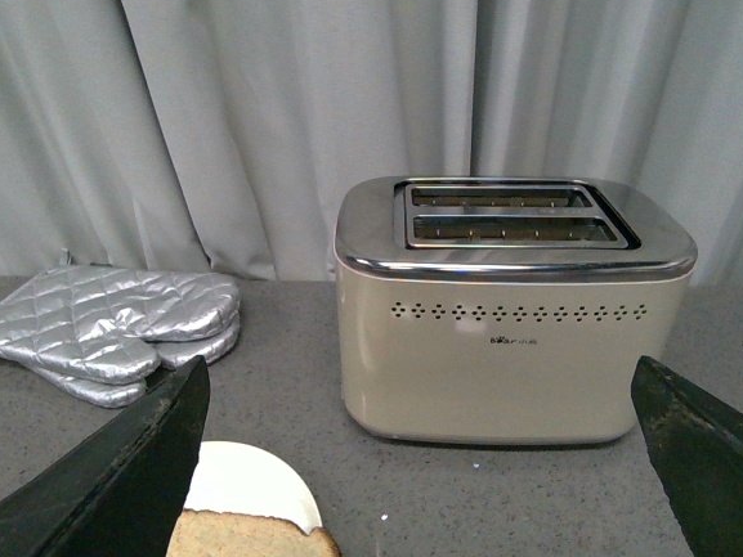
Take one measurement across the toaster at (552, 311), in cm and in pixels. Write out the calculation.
Real size ≈ 23.2 cm
Opposite edges: (338, 311), (676, 311)
Size in pixels = 676 − 338 = 338 px
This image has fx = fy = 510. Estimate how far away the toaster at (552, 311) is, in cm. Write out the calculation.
Depth = focal length × real size ÷ size in pixels = 510 × 23.2 ÷ 338 = 35.0 cm
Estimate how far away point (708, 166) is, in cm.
55.8
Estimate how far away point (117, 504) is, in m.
0.069
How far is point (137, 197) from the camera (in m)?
0.575
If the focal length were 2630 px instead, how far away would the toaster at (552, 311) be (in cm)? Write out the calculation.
Depth = focal length × real size ÷ size in pixels = 2630 × 23.2 ÷ 338 = 180.5 cm
